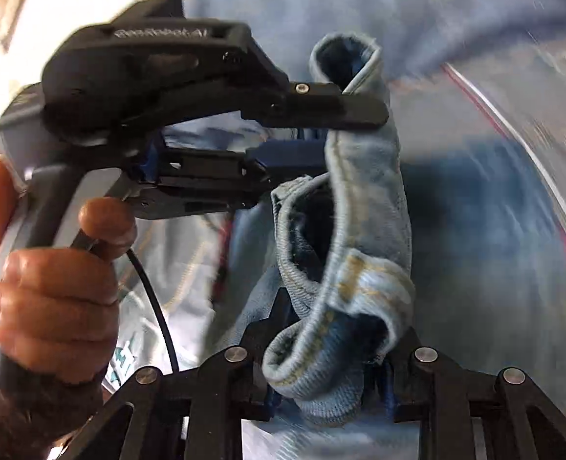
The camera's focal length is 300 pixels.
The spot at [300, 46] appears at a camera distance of 460 mm.
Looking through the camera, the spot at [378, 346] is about 83 mm away.
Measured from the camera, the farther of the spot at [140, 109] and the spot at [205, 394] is the spot at [140, 109].
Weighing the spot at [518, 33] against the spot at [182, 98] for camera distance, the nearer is the spot at [182, 98].
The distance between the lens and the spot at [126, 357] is 358 mm.
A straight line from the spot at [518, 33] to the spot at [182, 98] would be 489 mm long.
